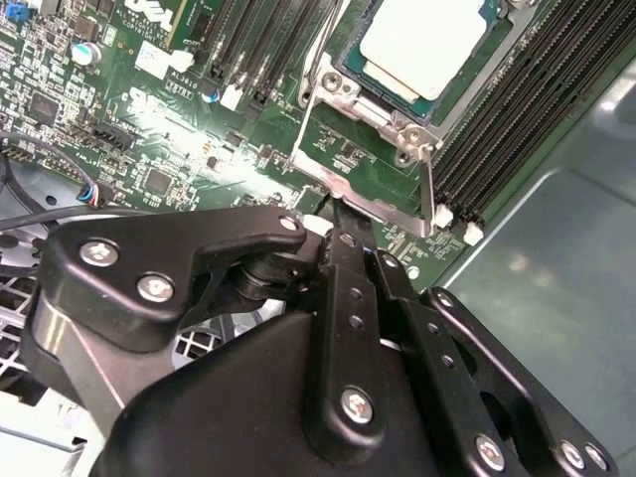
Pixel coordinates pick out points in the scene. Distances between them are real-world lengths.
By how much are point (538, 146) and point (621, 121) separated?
34 millimetres

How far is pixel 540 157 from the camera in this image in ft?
0.65

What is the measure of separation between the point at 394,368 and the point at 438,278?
15.8 centimetres

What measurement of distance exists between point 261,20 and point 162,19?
42mm

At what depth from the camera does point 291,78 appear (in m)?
0.18

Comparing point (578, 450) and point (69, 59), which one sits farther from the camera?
point (69, 59)

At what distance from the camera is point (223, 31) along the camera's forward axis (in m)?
0.16

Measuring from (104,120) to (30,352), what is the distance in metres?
0.14

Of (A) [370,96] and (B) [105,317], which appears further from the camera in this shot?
(A) [370,96]

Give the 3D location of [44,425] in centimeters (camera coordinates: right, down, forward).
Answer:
(-11.6, 8.1, 16.6)

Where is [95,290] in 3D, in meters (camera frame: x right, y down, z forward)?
(-0.035, 0.009, 0.063)

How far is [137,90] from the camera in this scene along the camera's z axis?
0.18 meters

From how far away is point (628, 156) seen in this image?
0.530 feet

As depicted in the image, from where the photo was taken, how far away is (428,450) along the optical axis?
2.72 inches

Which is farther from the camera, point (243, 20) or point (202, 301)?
point (243, 20)

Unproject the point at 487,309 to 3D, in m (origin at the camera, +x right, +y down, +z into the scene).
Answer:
(0.084, 0.036, 0.192)

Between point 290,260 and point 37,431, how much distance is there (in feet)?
0.48

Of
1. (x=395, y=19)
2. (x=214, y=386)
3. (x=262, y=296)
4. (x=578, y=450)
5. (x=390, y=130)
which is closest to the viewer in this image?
(x=214, y=386)

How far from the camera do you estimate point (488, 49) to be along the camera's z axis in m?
0.17

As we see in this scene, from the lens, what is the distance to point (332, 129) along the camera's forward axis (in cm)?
19.0

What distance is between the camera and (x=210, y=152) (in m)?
0.19

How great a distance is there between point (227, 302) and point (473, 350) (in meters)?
0.07

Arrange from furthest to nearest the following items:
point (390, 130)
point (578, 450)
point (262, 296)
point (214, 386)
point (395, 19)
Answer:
point (390, 130) > point (395, 19) > point (262, 296) > point (578, 450) > point (214, 386)
